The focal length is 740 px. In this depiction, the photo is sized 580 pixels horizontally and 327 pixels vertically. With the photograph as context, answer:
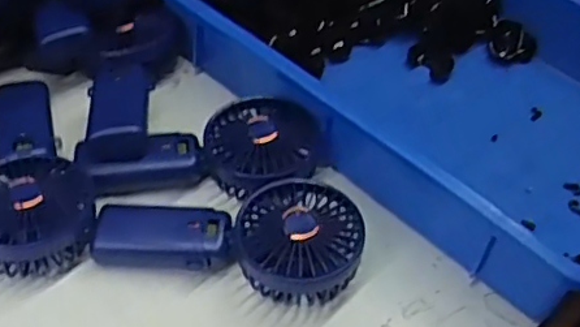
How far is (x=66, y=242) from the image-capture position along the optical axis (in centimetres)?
49.6

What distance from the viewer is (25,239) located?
489 millimetres

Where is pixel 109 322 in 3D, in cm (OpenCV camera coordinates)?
(-11.8, 10.3, 48.8)

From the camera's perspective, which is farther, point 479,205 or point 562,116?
point 562,116

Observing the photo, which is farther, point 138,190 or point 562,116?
point 562,116

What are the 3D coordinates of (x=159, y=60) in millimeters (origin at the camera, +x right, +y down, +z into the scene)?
(-111, -87, 622)

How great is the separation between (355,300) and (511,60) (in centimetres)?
32.5

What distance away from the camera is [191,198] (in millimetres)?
577

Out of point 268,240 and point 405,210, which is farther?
point 405,210

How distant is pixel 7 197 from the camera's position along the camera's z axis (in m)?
0.497

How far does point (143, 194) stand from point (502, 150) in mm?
304

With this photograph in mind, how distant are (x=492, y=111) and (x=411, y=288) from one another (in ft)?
0.715

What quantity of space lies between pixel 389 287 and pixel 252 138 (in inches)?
5.83

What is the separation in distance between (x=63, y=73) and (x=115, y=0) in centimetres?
9.5

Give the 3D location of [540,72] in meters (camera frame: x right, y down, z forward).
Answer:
(0.241, -0.088, 0.705)

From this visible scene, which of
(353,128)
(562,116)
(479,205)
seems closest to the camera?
(479,205)

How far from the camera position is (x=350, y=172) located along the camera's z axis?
587mm

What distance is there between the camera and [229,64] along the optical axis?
622 millimetres

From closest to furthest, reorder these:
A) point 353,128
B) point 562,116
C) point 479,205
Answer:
point 479,205 < point 353,128 < point 562,116

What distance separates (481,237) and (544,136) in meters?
0.193

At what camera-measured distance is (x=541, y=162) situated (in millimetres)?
628

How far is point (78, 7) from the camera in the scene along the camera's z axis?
23.14 inches

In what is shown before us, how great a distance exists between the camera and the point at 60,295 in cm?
50.0
